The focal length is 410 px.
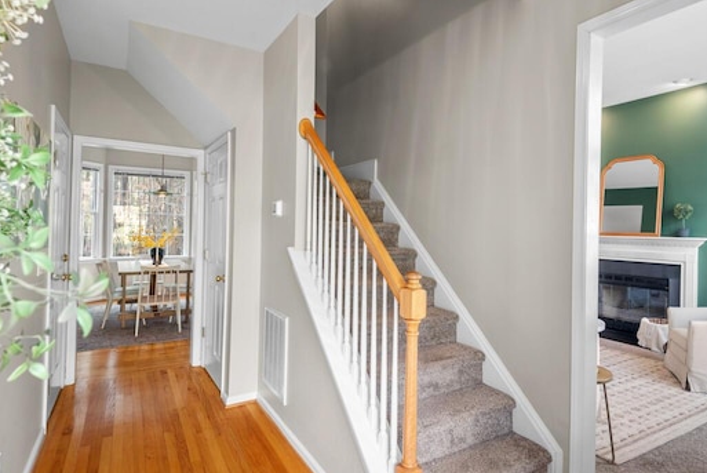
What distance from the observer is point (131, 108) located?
3.81 meters

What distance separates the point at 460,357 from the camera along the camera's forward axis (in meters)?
2.53

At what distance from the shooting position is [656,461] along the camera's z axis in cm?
247

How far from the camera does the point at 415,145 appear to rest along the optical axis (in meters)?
3.33

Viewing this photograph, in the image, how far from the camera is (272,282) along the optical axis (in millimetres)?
3084

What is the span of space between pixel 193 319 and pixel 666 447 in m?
3.92

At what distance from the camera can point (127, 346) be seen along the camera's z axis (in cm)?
477

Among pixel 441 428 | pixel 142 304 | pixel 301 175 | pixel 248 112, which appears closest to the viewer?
pixel 441 428

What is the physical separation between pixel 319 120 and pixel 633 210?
421cm

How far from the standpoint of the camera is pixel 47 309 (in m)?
2.83

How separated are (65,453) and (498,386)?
2.66m

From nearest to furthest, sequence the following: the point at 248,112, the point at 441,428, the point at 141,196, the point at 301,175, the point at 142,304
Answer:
the point at 441,428
the point at 301,175
the point at 248,112
the point at 142,304
the point at 141,196

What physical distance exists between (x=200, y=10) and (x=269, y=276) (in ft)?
6.22

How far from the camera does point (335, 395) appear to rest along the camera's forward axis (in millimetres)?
2157

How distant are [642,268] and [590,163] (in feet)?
13.2

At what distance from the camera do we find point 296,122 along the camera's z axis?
2762 millimetres

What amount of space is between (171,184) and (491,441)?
7342 millimetres

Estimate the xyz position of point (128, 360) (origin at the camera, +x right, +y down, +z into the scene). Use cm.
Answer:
(-229, 126, 429)

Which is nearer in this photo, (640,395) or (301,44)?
(301,44)

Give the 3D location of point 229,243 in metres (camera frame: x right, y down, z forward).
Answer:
(-0.99, 0.05, 3.32)

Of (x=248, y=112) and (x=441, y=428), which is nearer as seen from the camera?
(x=441, y=428)

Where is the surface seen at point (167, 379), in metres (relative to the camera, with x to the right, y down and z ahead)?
(-1.67, 1.29, 3.78)

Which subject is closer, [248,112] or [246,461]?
[246,461]
